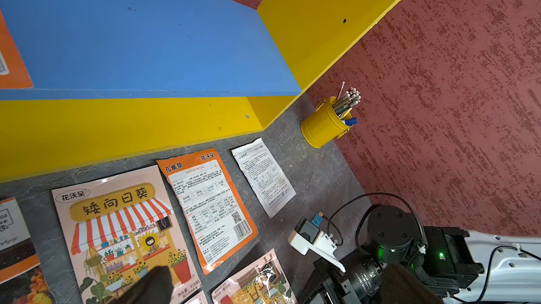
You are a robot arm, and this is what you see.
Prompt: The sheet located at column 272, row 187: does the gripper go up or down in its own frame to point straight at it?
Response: Down.

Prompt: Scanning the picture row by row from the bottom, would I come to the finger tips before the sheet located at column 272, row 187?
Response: Yes.

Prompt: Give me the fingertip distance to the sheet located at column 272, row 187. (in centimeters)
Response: 37 cm.

